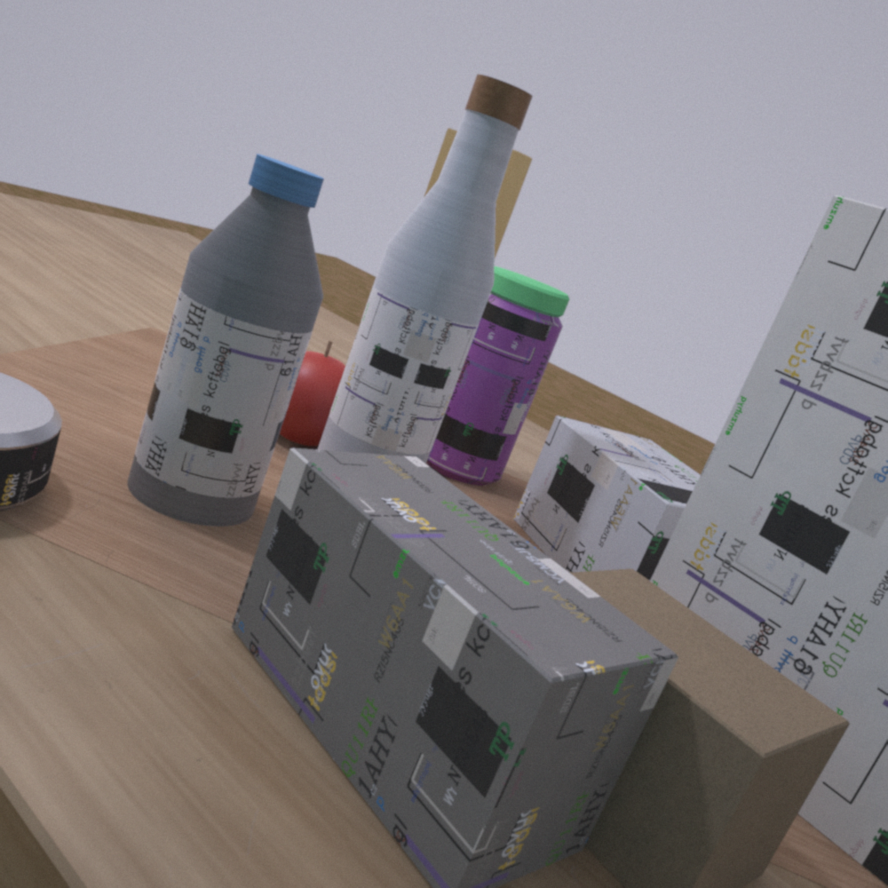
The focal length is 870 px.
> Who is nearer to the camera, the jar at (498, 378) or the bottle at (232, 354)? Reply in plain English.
Pretty sure it's the bottle.
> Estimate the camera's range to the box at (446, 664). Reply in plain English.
Looks like 244 mm.
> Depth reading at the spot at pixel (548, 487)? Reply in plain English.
The camera is 525 mm from the spot at pixel (548, 487).
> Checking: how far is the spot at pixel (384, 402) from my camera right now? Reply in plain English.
Depth: 453 mm.
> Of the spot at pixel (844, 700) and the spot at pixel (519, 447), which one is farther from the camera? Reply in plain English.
The spot at pixel (519, 447) is more distant.
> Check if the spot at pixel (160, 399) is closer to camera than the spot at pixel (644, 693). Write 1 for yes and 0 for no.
0
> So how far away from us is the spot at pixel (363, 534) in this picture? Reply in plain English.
The spot at pixel (363, 534) sits about 274 mm away.
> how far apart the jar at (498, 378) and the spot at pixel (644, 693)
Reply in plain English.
My estimate is 325 mm.
